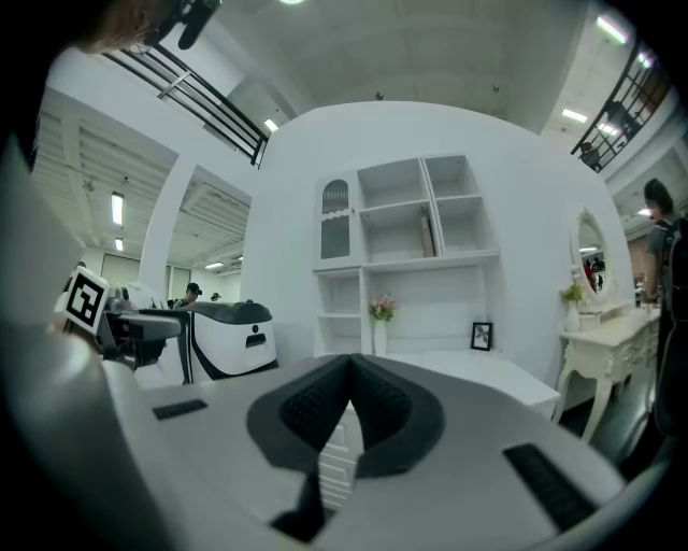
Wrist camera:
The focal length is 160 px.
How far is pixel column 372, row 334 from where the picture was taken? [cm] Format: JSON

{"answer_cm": 90.2}

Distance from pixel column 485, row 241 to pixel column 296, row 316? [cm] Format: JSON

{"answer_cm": 136.2}

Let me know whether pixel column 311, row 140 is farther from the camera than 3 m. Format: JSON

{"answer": false}

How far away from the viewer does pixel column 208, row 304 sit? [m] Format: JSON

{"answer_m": 0.858}

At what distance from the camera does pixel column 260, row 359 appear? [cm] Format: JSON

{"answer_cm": 92.7}

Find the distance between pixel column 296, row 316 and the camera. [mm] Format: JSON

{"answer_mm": 1235}

